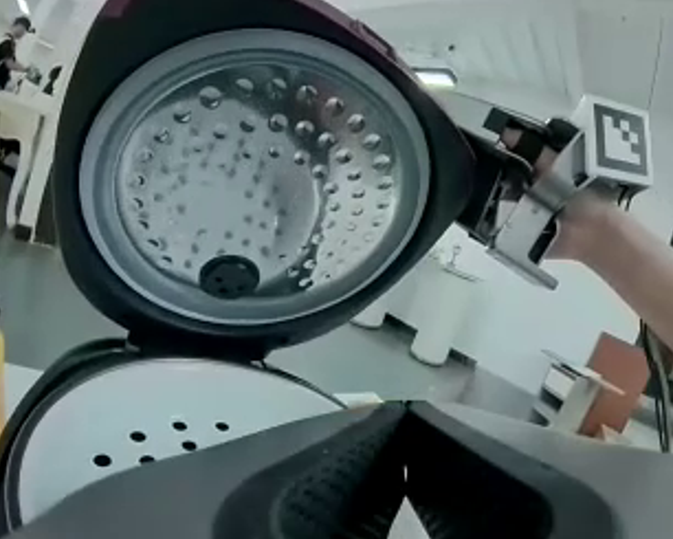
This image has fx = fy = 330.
The depth of the surface at (621, 256) is 0.2 meters.
Relative to the camera, the surface at (533, 390) sits at a depth of 2.2 meters.
Between the surface at (454, 273) and the surface at (583, 119), the distance is 2.3 meters.
The segment joining the surface at (568, 394) and the surface at (557, 317) has a length of 0.7 meters.
